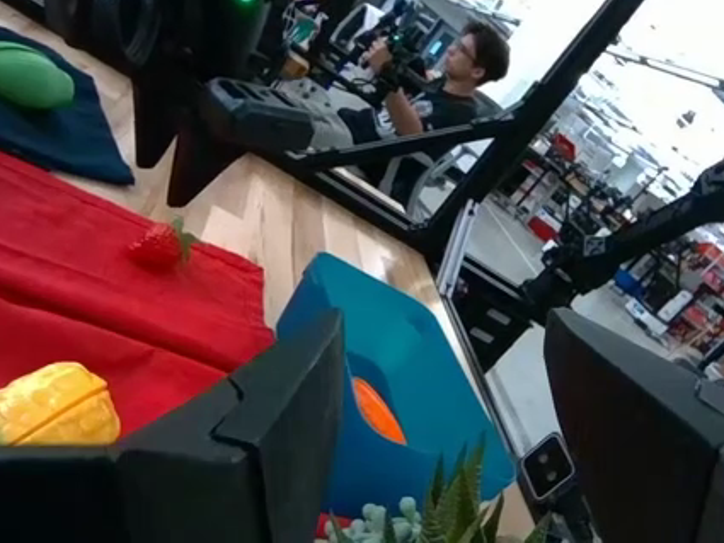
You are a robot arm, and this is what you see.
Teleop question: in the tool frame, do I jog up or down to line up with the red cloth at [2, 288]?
Down
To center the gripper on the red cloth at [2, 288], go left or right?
Left
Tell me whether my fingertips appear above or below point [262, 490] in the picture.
Above
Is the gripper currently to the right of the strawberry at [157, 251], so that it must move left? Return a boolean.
True
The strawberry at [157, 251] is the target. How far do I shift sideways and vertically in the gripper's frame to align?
18.7 cm to the left / 8.4 cm down
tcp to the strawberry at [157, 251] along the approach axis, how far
26.8 cm
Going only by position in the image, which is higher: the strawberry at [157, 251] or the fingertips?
The strawberry at [157, 251]
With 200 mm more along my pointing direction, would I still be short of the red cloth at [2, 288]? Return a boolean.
False
